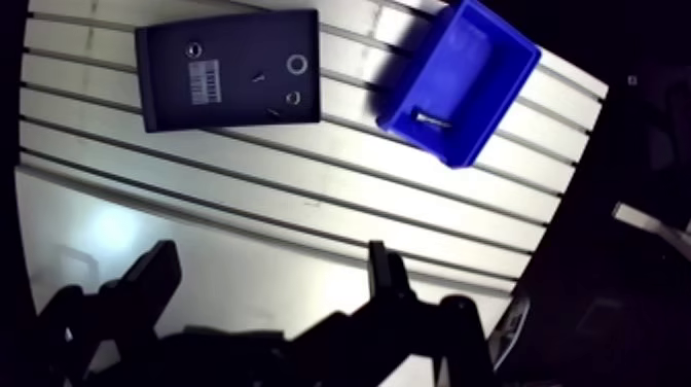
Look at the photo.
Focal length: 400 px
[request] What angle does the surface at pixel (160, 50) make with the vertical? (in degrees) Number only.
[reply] 89
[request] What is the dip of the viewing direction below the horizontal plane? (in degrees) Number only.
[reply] 68
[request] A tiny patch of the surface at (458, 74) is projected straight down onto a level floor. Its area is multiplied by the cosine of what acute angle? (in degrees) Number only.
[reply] 2
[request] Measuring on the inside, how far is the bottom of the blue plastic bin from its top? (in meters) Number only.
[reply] 0.075
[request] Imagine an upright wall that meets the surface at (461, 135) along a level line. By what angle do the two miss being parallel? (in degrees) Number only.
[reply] 7
